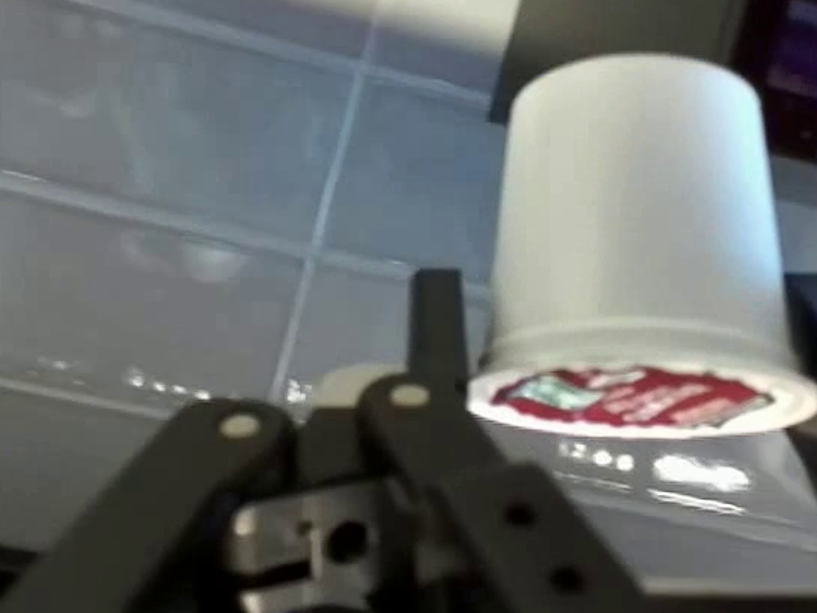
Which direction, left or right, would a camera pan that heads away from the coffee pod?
left
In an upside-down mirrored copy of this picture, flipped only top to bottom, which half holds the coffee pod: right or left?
right
